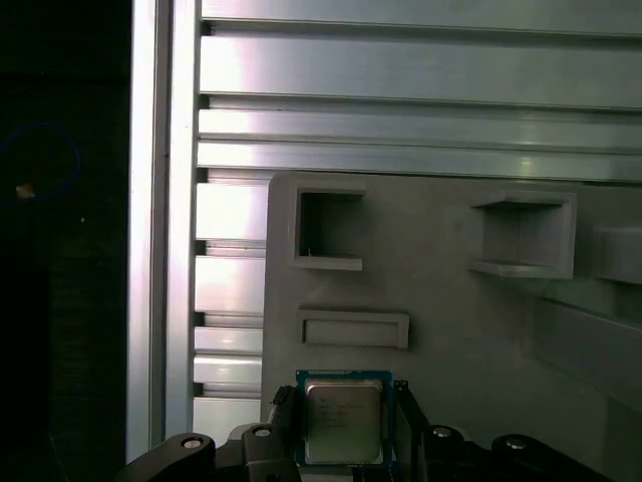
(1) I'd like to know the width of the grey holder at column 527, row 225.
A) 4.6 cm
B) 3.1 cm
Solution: A)
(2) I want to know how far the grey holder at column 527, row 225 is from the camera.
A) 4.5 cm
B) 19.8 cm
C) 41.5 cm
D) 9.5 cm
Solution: B)
